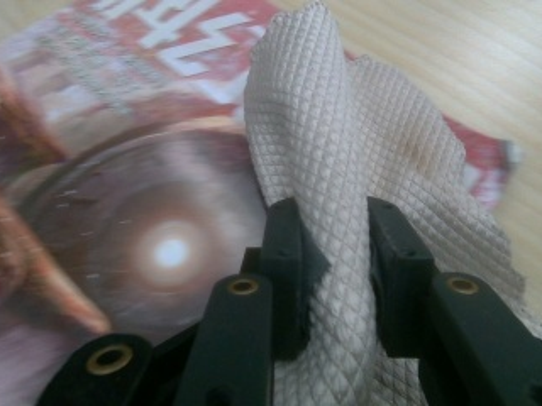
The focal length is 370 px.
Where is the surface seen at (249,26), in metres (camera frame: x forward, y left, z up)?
(0.157, 0.009, 0.075)

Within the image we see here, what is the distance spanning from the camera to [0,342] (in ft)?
0.35

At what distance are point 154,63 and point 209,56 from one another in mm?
22

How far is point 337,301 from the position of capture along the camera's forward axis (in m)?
0.07

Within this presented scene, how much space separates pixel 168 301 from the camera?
10.9 cm

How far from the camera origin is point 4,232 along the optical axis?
0.12 meters

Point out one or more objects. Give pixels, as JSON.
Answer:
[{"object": "whitish cloth", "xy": [361, 161]}]

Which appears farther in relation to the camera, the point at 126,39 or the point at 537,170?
the point at 126,39

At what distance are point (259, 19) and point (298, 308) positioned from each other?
0.438 feet

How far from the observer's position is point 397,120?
0.375ft

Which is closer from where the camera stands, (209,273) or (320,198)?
(320,198)

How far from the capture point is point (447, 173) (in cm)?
10.3

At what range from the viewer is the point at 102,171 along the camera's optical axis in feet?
0.42

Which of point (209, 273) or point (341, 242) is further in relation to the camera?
point (209, 273)

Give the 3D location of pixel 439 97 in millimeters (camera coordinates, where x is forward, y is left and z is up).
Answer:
(146, -69, 43)

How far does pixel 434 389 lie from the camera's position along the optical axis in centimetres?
6.2

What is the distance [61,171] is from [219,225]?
0.193ft

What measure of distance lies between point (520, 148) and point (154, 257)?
0.14m
